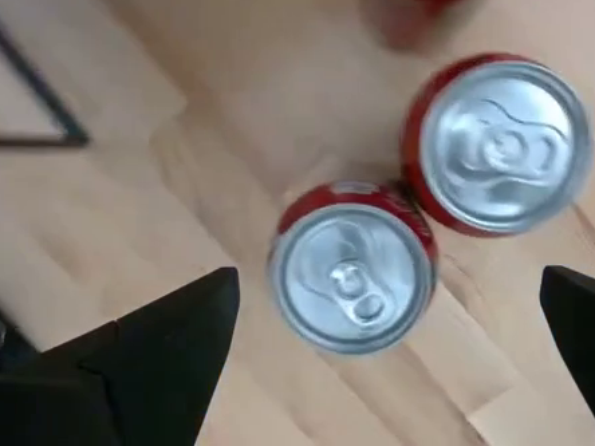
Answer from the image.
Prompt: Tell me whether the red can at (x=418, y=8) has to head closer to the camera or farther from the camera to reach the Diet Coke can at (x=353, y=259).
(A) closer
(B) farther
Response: A

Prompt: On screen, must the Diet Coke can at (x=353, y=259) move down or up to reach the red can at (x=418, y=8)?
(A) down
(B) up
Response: B

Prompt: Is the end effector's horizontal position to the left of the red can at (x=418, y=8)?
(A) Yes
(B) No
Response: A

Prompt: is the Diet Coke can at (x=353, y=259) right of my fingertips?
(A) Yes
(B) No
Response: B

